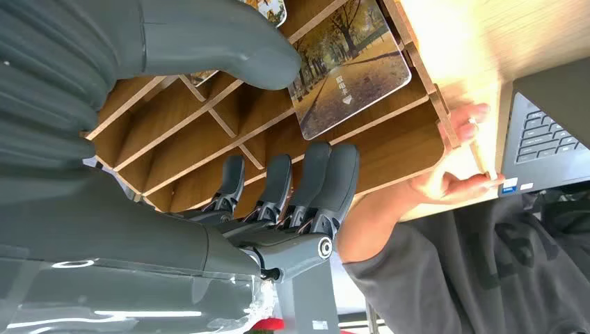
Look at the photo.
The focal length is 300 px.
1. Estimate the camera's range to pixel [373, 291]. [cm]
Looks like 50.1 centimeters.
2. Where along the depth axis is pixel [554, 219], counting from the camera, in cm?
Somewhere near 67.0 centimeters.
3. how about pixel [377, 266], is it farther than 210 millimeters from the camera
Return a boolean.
True
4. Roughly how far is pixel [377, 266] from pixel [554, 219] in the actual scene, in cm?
Straight line: 48.1 centimeters.
